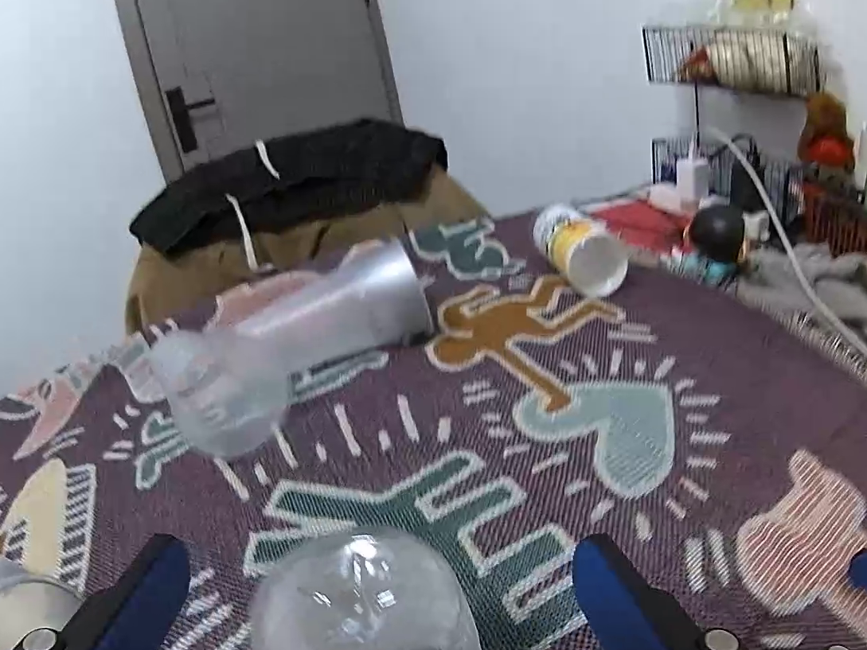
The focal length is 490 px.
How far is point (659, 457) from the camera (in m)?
0.25
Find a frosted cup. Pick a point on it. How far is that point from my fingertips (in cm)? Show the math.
Where the fingertips would meet: pixel (376, 524), depth ~ 13.1 cm
Frosted cup: pixel (371, 302), depth ~ 36.8 cm
Forward = object depth - fingertip depth = 36.8 - 13.1 = 23.7 cm
Right of the fingertips ~ -0.4 cm
Down from the fingertips ~ -10.7 cm
Total distance = sqrt(forward**2 + right**2 + down**2) = sqrt(23.7**2 + (-0.4)**2 + (-10.7)**2) = 26.0 cm
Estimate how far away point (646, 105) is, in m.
0.72
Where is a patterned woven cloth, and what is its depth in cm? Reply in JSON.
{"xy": [662, 417], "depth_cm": 27.8}
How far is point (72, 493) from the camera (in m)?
0.34
